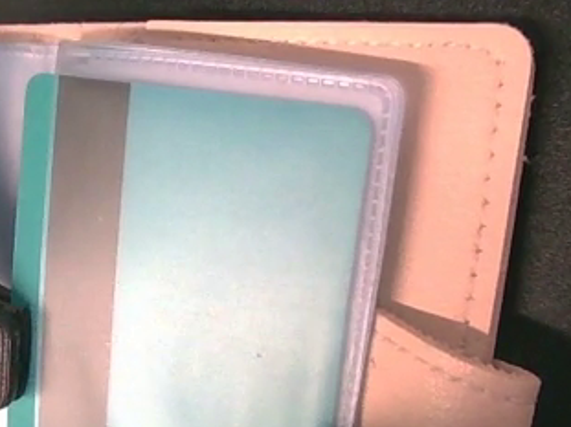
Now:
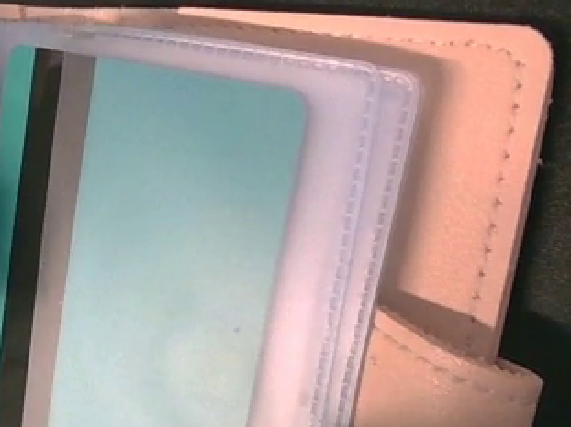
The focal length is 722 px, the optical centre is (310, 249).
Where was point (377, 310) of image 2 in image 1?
[376, 314]
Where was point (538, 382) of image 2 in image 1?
[536, 381]
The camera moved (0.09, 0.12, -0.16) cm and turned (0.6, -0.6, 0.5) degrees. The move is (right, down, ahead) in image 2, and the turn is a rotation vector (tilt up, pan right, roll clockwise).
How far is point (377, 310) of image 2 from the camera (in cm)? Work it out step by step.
Match in image 1: (376, 314)
Lens distortion: small
Corrected for the turn = (376, 314) rotated by (-0.6, 0.6, -0.5) degrees = (384, 321)
Parallax in y = 321 − 310 = 11 px
Pixels from centre = 321 − 249 = 72 px
Depth = (focal length × move down − pixels from centre × move ahead) / parallax = (722 × 0.12 − 72 × (-0.16)) / 11 = (86.64 − (-11.52)) / 11 = 98.16 / 11 = 8.9 cm
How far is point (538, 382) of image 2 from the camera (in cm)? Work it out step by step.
Match in image 1: (536, 381)
Lens distortion: small
Corrected for the turn = (536, 381) rotated by (-0.6, 0.6, -0.5) degrees = (546, 387)
Parallax in x = 546 − 538 = 8 px, too small to triangulate
Depth ≈ 8.7 cm
